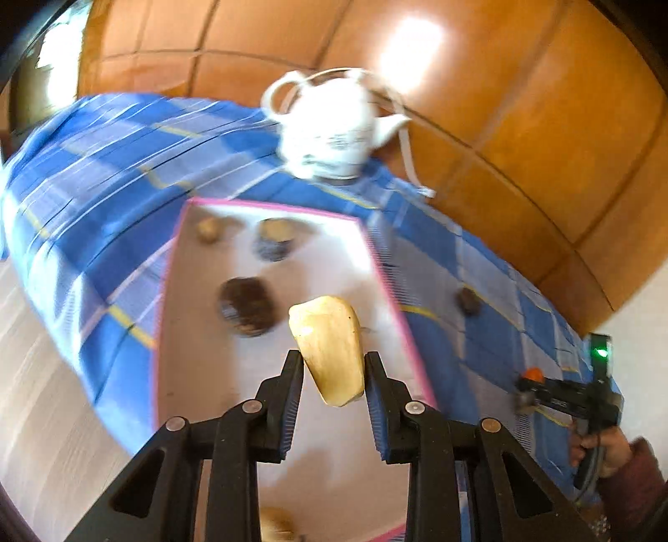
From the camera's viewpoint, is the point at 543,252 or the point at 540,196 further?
the point at 543,252

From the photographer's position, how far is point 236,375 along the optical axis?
16.5 centimetres

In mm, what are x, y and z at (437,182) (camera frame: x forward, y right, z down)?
(502, 235, -242)

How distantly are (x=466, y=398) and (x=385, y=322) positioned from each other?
0.345 feet

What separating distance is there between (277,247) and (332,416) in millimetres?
150

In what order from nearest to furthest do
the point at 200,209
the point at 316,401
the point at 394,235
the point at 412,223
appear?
the point at 316,401, the point at 200,209, the point at 394,235, the point at 412,223

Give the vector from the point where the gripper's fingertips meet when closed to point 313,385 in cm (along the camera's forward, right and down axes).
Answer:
(5.0, -1.3, 3.5)

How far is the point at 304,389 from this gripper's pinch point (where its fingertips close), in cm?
6.2

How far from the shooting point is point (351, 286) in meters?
0.258

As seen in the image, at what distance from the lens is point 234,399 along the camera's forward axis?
15.3cm

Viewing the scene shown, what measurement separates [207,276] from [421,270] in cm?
26.4

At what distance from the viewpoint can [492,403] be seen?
0.789 ft

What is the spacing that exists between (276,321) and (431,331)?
14.5 cm

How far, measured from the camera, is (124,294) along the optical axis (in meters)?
0.161

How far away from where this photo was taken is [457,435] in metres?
0.065

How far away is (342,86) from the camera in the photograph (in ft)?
0.971

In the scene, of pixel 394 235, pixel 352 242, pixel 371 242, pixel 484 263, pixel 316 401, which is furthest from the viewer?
pixel 484 263

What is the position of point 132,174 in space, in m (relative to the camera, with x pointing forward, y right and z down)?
(0.227, -0.253, -0.147)

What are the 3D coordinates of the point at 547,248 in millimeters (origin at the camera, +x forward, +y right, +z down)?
(476, 551, -107)

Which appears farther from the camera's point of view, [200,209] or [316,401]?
[200,209]

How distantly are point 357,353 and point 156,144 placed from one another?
0.464 metres

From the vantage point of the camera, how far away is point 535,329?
0.402 meters

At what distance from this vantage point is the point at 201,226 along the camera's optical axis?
0.210 m

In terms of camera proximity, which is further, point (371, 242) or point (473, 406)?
point (371, 242)

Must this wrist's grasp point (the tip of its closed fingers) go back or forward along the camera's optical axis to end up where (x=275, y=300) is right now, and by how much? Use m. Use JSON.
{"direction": "forward", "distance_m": 0.085}

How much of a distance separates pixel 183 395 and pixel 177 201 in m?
0.201

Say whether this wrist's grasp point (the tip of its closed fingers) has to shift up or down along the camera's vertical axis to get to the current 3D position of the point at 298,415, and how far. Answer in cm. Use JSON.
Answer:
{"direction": "down", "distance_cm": 5.2}
